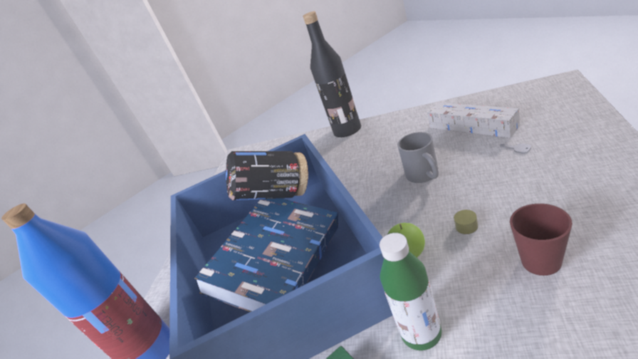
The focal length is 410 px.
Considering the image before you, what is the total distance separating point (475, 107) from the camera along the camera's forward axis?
0.86 metres

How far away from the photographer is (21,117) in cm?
239.8

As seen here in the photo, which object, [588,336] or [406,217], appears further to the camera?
[406,217]

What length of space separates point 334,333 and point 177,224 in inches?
13.96

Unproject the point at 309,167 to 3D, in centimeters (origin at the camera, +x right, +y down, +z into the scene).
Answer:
(-2.1, -2.7, 87.8)

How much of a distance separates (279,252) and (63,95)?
2.48 metres

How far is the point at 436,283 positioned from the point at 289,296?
0.745ft

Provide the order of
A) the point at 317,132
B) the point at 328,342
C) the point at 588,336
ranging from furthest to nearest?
the point at 317,132, the point at 328,342, the point at 588,336

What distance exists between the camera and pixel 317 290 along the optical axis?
510 millimetres

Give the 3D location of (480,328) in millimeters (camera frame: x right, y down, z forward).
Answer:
(206, 190, 521)

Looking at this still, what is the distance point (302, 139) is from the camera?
32.97 inches

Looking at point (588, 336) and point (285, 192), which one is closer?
point (588, 336)

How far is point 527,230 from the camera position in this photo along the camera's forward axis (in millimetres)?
571

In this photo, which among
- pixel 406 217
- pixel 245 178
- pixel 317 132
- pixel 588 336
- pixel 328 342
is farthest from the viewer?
pixel 317 132

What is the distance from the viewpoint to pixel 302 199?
869mm

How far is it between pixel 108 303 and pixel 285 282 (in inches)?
9.70

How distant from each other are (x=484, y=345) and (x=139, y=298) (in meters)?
0.49

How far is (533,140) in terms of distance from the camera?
783 millimetres

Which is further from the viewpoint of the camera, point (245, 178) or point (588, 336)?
point (245, 178)

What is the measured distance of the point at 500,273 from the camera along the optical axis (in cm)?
57.6

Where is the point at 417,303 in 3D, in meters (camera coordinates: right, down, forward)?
(0.114, 0.142, 0.471)

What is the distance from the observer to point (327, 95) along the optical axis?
0.97 m

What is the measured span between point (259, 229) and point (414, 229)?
0.25m
